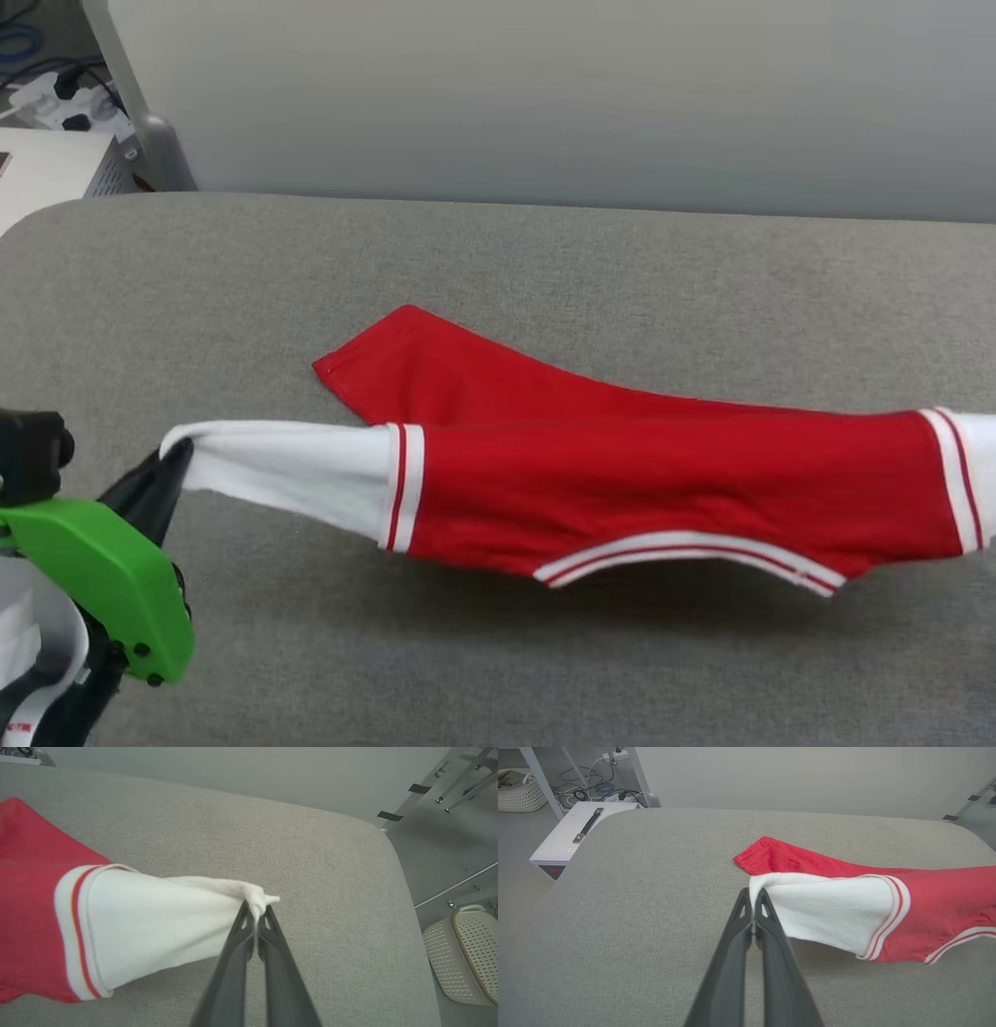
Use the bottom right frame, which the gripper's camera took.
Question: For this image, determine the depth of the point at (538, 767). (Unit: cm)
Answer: That's 73.0 centimetres.

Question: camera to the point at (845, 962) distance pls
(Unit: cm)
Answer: Somewhere near 27.8 centimetres.

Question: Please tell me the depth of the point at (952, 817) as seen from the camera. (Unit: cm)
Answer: Depth: 69.9 centimetres.

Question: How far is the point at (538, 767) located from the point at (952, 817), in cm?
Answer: 168.5 centimetres

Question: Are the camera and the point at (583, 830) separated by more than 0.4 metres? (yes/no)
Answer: yes

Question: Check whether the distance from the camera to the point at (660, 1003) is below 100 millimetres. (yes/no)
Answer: no

